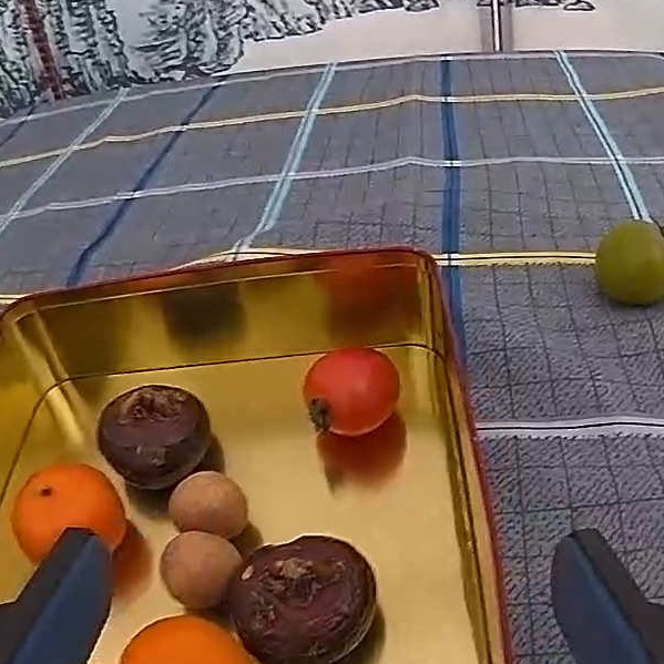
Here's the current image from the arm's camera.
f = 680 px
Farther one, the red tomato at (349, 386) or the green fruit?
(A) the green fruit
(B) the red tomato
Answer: (A) the green fruit
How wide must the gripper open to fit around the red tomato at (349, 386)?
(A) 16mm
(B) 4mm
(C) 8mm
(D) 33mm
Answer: (D) 33mm
